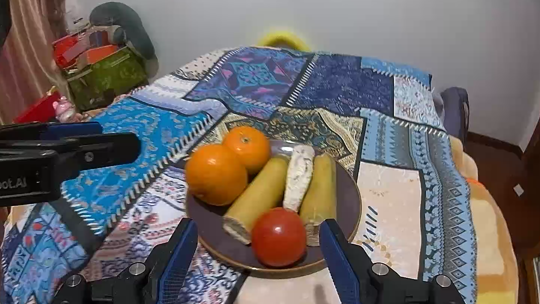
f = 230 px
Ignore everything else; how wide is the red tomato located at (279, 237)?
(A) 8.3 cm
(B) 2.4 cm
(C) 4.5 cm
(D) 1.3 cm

C

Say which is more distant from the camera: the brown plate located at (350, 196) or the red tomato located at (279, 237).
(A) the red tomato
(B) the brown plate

B

